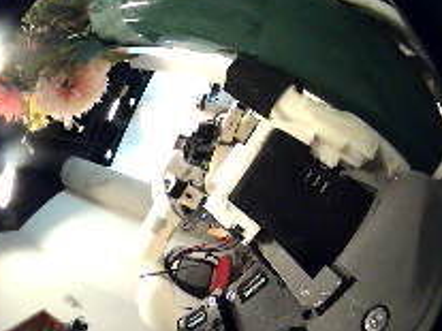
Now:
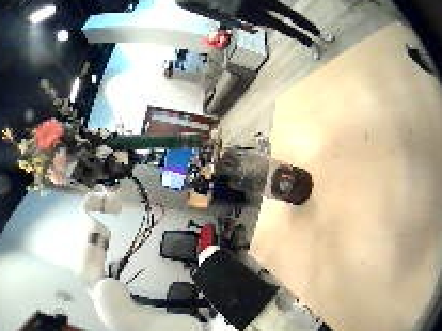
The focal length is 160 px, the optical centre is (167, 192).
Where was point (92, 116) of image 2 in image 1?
[125, 140]
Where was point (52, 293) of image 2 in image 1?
[60, 296]
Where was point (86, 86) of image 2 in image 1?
[123, 108]
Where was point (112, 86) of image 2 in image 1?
[147, 111]
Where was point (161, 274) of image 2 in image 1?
[172, 299]
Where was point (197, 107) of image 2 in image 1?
hidden
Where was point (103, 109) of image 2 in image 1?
[136, 135]
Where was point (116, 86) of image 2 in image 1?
[151, 112]
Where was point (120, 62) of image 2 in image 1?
[157, 90]
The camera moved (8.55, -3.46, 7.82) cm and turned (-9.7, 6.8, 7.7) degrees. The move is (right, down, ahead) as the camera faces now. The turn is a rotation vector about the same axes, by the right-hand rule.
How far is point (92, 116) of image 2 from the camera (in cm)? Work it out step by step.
Same point in image 1: (125, 140)
Lens distortion: too large to triangulate
Depth by eye ≈ 369.6 cm
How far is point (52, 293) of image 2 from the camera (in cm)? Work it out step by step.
Same point in image 1: (60, 296)
Lens distortion: too large to triangulate
Depth by eye ≈ 135.2 cm
